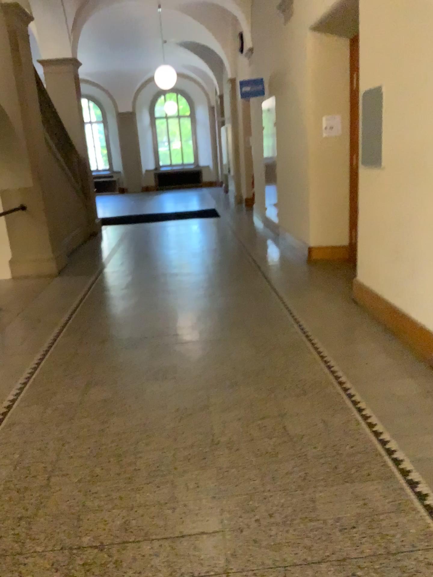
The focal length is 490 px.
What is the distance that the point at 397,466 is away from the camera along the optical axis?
2.22 m

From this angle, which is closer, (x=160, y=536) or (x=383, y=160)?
(x=160, y=536)

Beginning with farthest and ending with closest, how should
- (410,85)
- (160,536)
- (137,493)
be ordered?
(410,85), (137,493), (160,536)

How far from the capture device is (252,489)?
214 cm

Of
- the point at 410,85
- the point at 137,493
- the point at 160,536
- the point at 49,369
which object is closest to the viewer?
the point at 160,536

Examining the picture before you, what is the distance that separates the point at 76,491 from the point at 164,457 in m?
0.43

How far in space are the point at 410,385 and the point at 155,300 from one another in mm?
2705

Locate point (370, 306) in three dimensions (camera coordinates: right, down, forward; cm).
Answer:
(132, 21, 416)

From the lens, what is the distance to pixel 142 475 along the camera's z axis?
7.48 ft

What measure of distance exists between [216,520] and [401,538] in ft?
2.33

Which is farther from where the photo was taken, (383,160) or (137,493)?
(383,160)

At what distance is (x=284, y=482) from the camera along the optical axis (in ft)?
7.12

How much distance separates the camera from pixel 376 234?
13.0 ft

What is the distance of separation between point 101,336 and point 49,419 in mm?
1296

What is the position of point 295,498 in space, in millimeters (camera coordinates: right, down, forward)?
(341, 922, 2070)

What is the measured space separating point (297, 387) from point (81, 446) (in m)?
1.31

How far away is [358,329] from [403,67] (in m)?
1.92

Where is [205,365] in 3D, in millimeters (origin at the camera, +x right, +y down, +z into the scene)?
(-73, 586, 3426)

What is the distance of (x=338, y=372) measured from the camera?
3.16 metres

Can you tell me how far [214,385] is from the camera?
3.12 meters

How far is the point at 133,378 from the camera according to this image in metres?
3.29

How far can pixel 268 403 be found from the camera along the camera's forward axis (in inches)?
112
